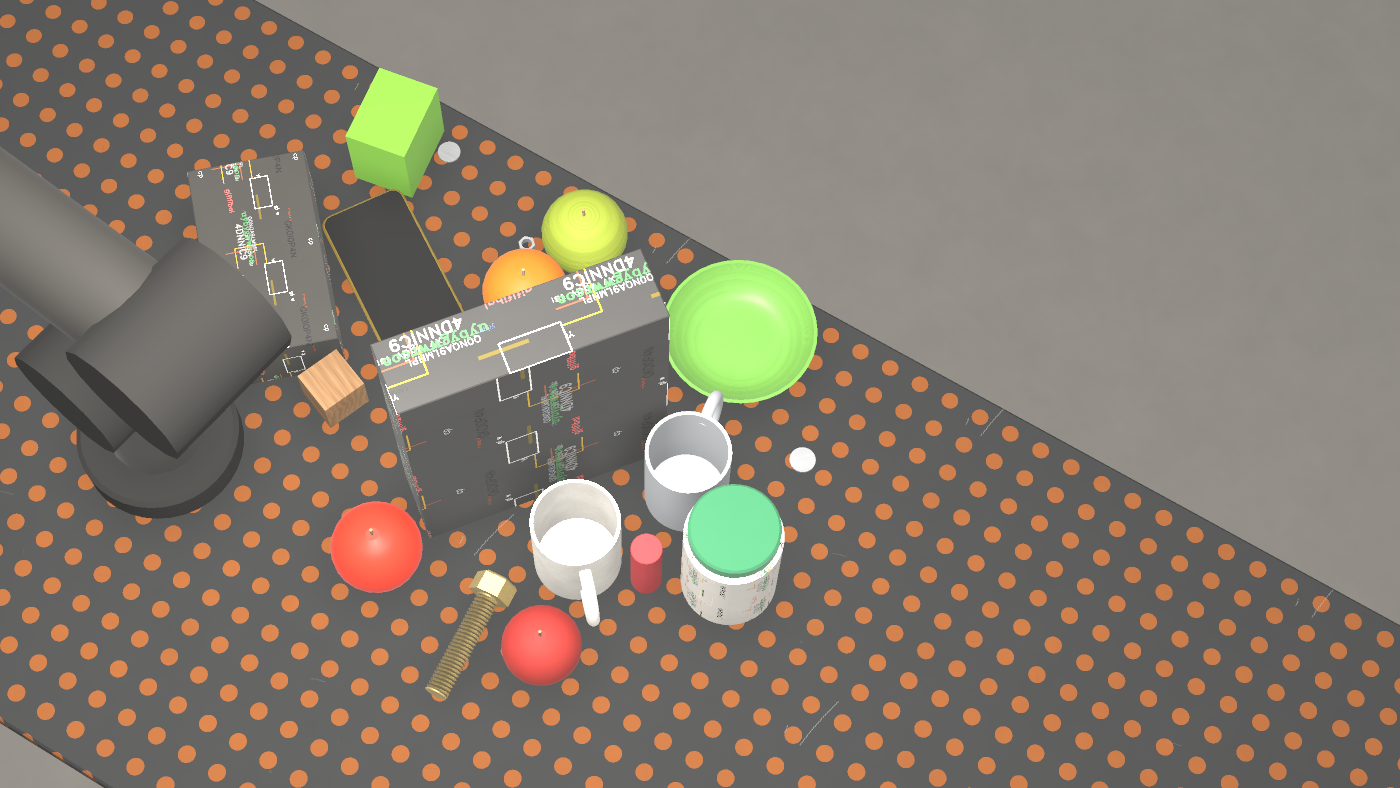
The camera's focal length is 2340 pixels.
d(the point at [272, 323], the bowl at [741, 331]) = 0.55 metres.
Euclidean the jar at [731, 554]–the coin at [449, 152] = 0.49 metres.
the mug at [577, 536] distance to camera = 1.92 metres.
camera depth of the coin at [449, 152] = 2.05 metres.
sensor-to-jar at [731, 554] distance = 1.78 metres.
